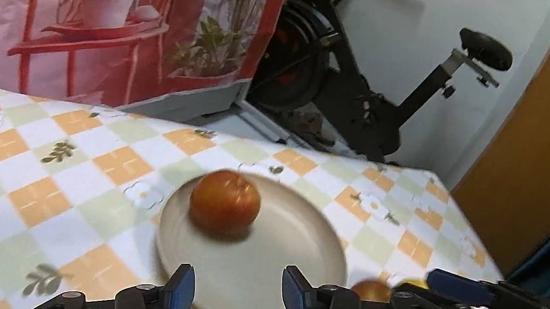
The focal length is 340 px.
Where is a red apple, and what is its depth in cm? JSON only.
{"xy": [225, 202], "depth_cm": 32.2}
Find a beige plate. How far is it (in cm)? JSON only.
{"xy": [289, 249], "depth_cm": 36.2}
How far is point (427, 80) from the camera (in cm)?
100.6
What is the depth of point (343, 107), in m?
1.294
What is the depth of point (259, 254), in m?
0.345
